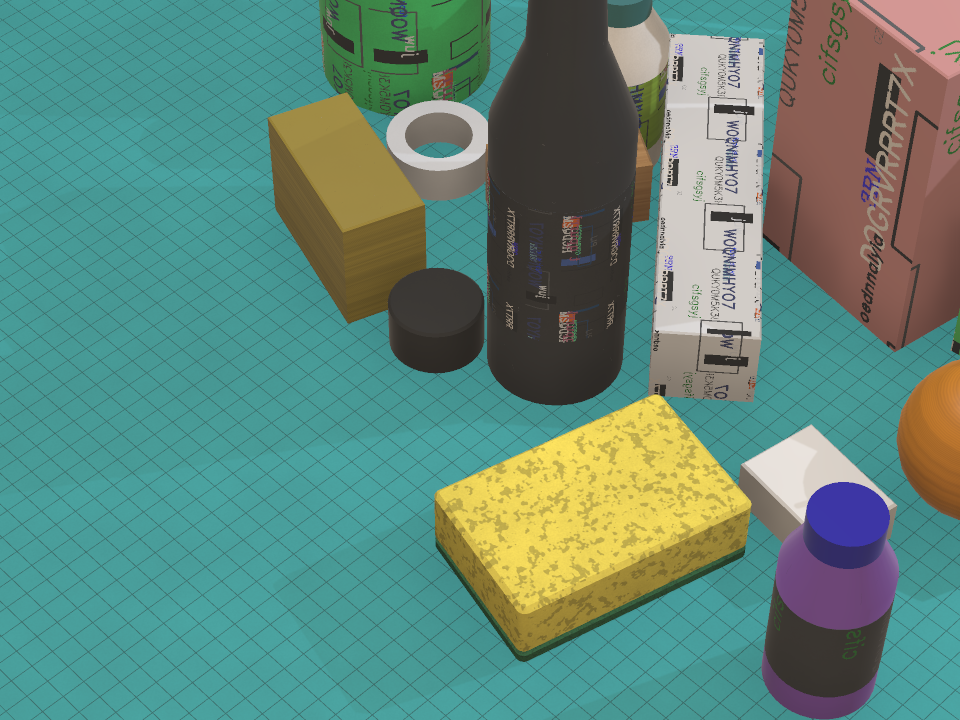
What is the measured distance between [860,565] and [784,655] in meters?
0.060

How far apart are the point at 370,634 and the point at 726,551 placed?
0.483 ft

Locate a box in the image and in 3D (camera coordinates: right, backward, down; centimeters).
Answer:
[710,221], at (10.1, -102.6, -6.1)

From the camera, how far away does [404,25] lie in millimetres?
1085

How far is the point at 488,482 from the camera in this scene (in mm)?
934

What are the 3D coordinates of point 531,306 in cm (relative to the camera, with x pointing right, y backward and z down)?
(2.1, -96.6, -2.2)

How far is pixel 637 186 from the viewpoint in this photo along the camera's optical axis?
1.066 metres

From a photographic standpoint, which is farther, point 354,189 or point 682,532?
point 354,189

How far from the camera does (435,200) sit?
109.5 centimetres

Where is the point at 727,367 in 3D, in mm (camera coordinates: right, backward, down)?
(105, -994, 3)

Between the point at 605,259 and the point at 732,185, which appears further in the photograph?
the point at 732,185

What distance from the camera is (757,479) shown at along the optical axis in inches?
37.44

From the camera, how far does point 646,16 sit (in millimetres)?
1049

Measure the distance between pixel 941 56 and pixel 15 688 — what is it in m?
0.440

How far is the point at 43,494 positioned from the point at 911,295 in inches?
14.91

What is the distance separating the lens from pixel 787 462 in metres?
0.956

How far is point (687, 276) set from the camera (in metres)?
1.003
